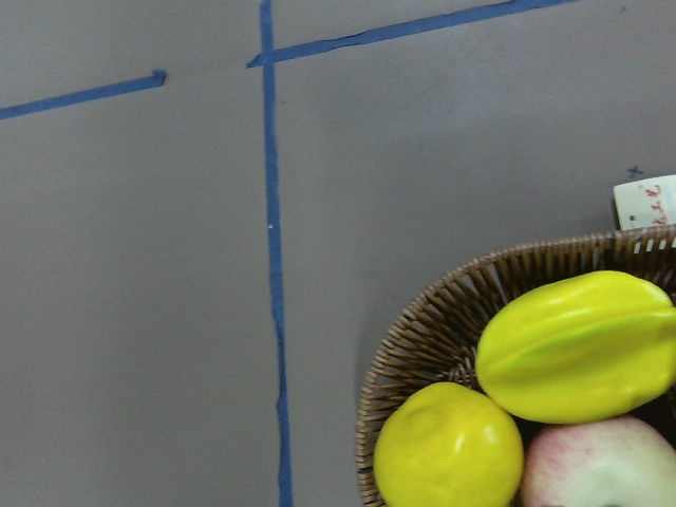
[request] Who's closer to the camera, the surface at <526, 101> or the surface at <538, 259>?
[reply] the surface at <538, 259>
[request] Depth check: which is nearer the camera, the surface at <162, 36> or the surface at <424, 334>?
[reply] the surface at <424, 334>
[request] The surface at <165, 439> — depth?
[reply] 14.2 in
